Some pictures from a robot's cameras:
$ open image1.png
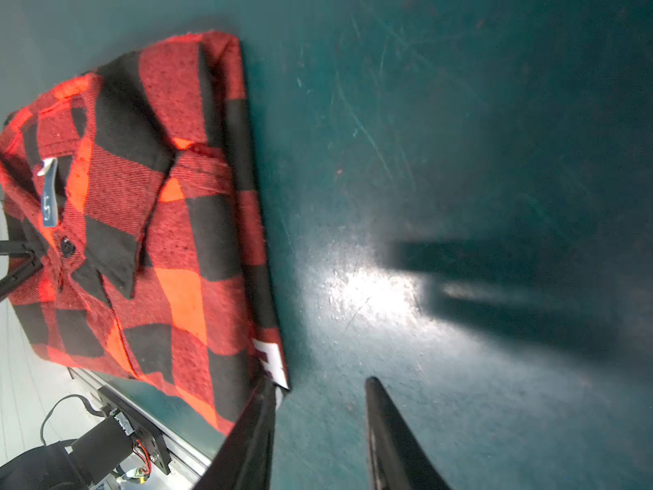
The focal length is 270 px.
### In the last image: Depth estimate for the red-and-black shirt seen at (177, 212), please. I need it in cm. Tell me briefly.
It's 13.4 centimeters away.

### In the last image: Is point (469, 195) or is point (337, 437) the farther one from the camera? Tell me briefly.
Point (337, 437) is further away.

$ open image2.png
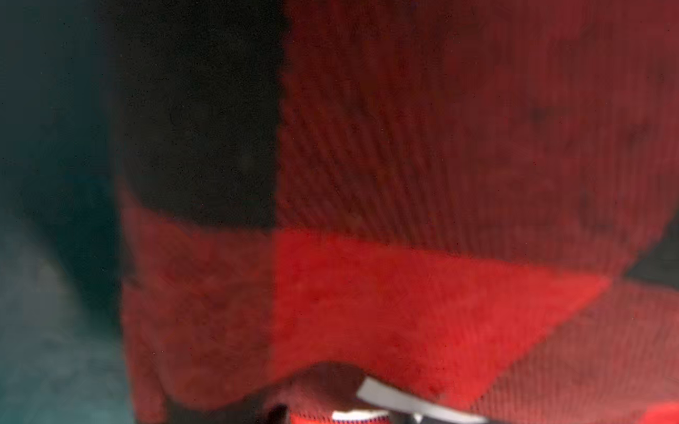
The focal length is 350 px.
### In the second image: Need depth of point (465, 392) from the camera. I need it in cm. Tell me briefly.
Roughly 9.1 centimeters.

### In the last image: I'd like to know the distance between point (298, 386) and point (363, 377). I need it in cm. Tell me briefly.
About 1.6 centimeters.

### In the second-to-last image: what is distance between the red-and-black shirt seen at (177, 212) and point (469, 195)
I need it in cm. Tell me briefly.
12.9 centimeters or so.

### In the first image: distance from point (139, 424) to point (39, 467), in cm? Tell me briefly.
About 10.1 centimeters apart.

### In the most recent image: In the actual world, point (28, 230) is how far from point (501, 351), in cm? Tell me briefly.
~10.0 centimeters

